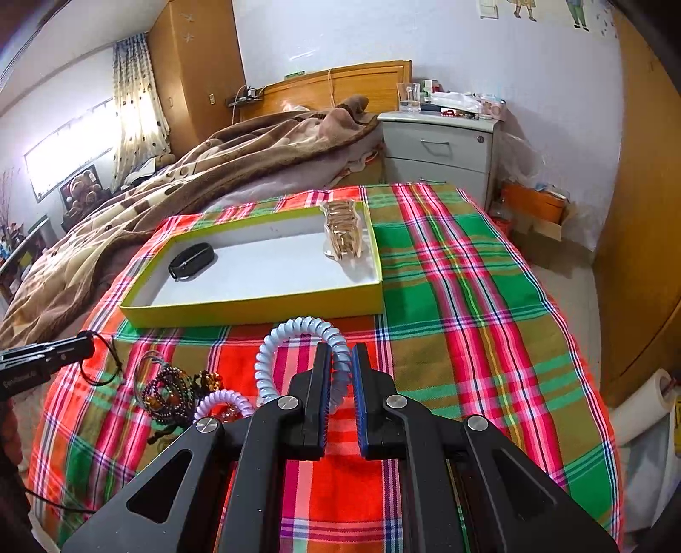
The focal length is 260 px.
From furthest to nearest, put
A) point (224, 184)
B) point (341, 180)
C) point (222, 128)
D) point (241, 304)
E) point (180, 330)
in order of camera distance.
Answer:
point (222, 128), point (341, 180), point (224, 184), point (180, 330), point (241, 304)

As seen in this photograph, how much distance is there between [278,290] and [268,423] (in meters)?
0.188

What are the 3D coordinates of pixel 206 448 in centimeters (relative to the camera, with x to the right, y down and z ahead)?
(-3.5, 4.3, 5.3)

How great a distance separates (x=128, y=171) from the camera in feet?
5.526

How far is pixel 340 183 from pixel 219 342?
28.44 inches

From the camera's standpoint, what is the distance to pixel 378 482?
11.7 cm

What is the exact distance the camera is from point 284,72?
1360mm

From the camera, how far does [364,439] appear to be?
0.220 ft

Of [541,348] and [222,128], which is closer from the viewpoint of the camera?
[541,348]

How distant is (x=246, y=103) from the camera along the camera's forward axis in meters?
1.554

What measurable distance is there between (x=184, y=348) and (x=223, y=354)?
45mm

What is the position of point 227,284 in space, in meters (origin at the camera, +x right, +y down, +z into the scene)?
(-0.120, -0.002, 0.265)

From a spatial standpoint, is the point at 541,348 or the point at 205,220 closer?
the point at 541,348

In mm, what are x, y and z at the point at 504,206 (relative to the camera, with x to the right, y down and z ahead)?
(653, -313, 853)

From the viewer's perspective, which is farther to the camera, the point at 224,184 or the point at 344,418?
the point at 224,184

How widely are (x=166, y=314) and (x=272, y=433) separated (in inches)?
8.20

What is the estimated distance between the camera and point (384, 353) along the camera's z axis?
0.599 feet

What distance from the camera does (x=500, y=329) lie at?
17.9 centimetres

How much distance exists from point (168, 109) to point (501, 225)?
105.08 inches

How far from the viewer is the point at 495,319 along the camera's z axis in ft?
0.613

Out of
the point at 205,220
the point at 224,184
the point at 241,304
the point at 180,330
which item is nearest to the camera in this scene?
the point at 241,304

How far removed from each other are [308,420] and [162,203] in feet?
2.211

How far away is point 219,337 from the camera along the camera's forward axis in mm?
211
